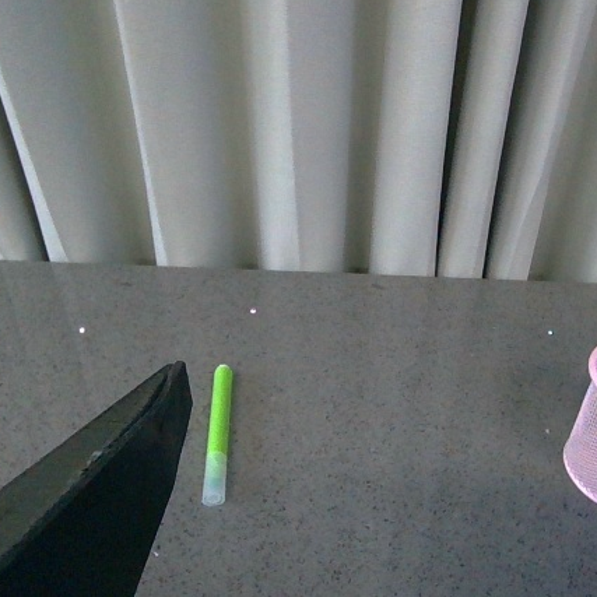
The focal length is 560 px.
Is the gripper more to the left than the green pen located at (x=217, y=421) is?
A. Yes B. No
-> B. No
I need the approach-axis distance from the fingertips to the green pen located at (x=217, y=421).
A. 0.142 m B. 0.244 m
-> B. 0.244 m
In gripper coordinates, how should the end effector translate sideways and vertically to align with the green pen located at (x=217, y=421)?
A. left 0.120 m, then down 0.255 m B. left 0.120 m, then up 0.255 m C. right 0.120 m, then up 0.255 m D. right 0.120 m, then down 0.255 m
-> A. left 0.120 m, then down 0.255 m
